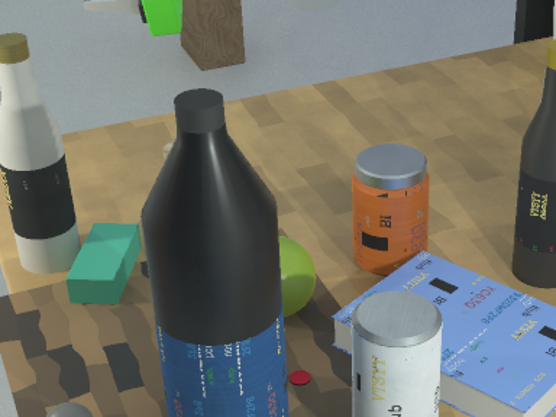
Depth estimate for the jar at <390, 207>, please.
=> Approximately 992 mm
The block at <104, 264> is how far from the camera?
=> Approximately 1029 mm
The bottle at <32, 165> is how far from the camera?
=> Approximately 1011 mm
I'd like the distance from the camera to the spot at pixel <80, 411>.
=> Approximately 841 mm
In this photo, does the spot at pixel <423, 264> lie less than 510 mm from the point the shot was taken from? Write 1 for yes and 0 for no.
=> 0
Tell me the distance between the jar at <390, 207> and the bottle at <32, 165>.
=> Approximately 330 mm
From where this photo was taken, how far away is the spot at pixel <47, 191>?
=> Approximately 1028 mm
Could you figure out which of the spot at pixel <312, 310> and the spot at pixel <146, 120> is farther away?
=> The spot at pixel <146, 120>
